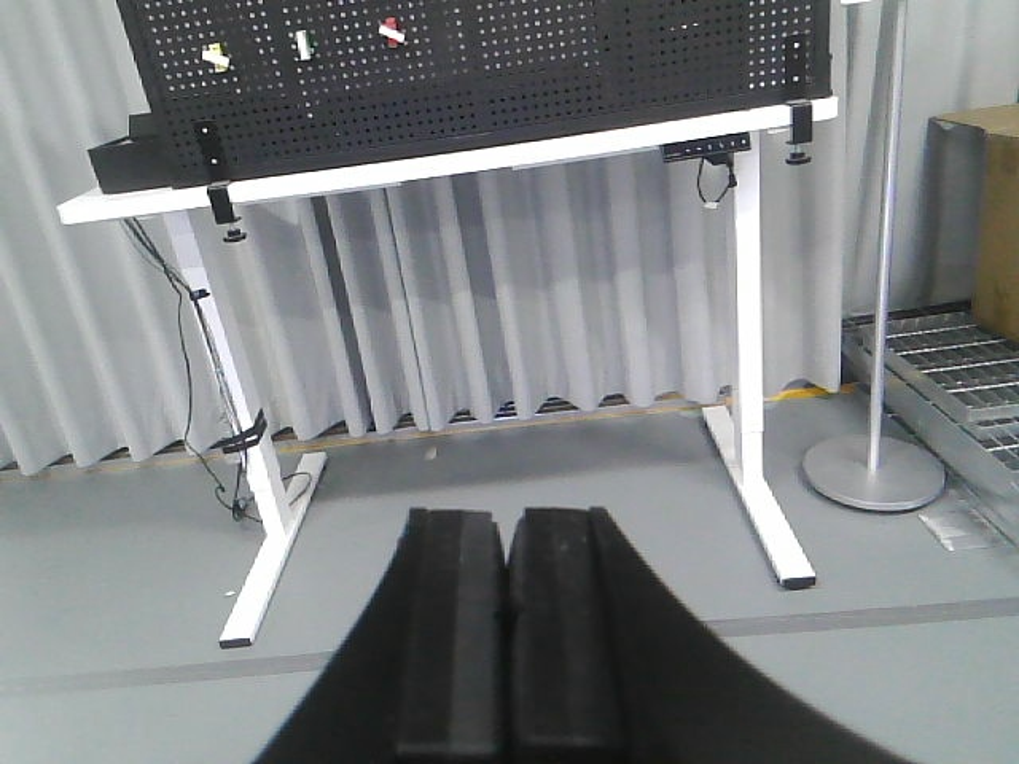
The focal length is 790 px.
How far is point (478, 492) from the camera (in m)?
1.867
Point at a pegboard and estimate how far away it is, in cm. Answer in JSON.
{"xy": [309, 88], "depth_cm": 114.8}
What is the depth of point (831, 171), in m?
1.857
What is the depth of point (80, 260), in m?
1.985
